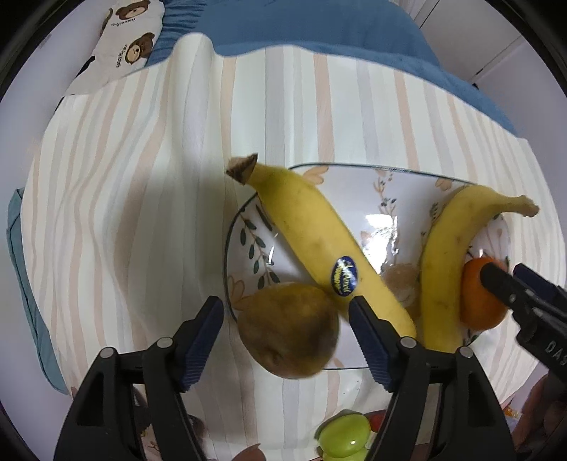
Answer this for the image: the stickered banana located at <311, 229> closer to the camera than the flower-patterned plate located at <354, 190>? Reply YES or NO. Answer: YES
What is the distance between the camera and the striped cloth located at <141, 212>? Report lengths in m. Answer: Along the camera's viewing axis, the striped cloth located at <141, 212> is 0.134 metres out.
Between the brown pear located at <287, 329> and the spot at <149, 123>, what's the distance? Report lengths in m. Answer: distance from the brown pear located at <287, 329> to the spot at <149, 123> is roughly 0.188 metres
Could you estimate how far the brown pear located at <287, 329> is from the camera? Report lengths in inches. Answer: Along the camera's viewing axis, the brown pear located at <287, 329> is 4.1 inches out.
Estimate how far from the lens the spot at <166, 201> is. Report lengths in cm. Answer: Measured from the camera, the spot at <166, 201> is 13.8 centimetres away.
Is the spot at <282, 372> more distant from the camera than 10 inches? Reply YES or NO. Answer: NO
